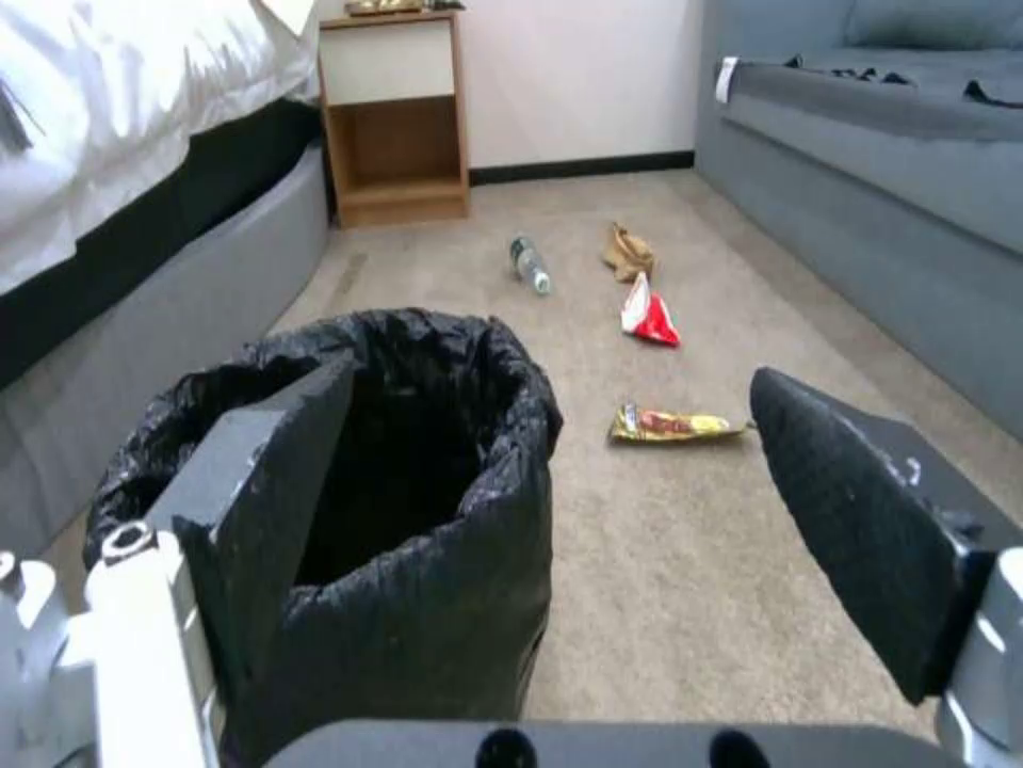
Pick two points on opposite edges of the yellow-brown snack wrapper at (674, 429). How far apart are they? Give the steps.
Real span ≈ 16.8 cm
Opposite edges: (613, 421), (727, 437)
Span in pixels = sqrt((727 - 613)^2 + (437 - 421)^2) = 115 px
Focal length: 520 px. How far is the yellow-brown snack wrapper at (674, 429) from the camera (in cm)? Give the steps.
Depth = focal length * real span / span in pixels = 520 * 16.8 / 115 = 76.0 cm
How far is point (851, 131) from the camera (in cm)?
98.1
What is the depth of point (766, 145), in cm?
131.4
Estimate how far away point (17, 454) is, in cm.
61.6
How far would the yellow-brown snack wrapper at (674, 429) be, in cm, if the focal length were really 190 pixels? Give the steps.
Depth = focal length * real span / span in pixels = 190 * 16.8 / 115 = 27.8 cm
